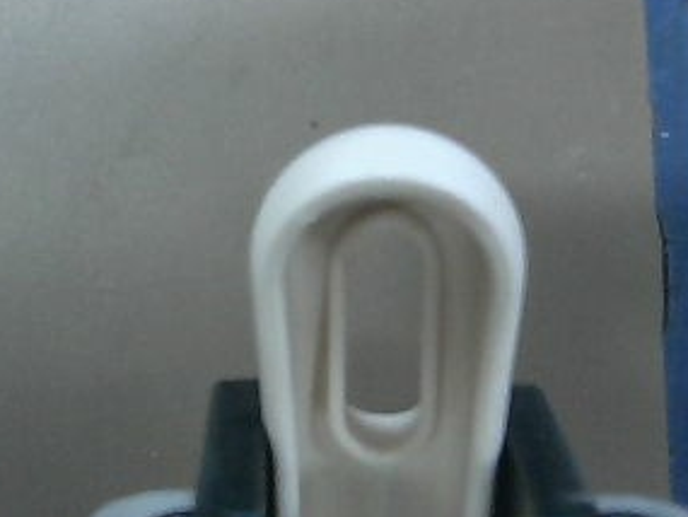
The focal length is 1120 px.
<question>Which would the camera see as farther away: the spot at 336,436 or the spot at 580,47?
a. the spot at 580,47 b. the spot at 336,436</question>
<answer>a. the spot at 580,47</answer>
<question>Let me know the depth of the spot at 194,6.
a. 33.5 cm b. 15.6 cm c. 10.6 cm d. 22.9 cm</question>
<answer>d. 22.9 cm</answer>
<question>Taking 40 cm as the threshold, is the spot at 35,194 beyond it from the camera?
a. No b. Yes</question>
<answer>a. No</answer>
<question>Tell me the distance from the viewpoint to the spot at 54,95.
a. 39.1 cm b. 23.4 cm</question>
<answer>b. 23.4 cm</answer>
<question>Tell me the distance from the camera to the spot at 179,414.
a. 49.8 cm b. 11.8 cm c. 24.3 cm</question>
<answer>c. 24.3 cm</answer>
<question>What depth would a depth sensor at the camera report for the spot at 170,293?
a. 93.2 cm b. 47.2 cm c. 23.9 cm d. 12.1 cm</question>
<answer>c. 23.9 cm</answer>
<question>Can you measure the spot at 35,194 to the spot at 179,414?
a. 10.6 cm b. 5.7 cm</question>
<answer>b. 5.7 cm</answer>
